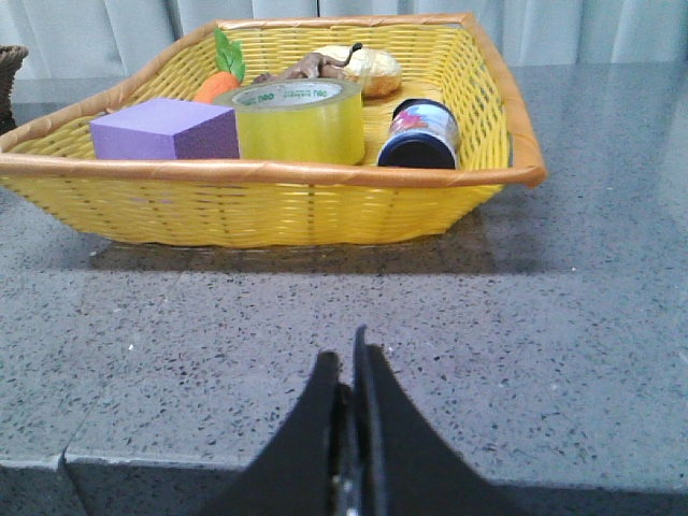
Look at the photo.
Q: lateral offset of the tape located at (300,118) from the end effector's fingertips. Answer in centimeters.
3.2 cm left, roughly.
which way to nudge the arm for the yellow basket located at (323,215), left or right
Left!
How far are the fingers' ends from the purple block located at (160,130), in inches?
About 8.7 in straight-line.
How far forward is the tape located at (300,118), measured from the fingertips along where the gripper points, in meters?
0.261 m in the pointing direction.
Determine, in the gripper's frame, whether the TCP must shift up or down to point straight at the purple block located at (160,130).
It's up.
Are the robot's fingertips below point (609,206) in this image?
Yep.
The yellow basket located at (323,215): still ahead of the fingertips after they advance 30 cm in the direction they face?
nope
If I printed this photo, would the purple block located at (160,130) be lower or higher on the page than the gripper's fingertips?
The purple block located at (160,130) is higher in the photo.
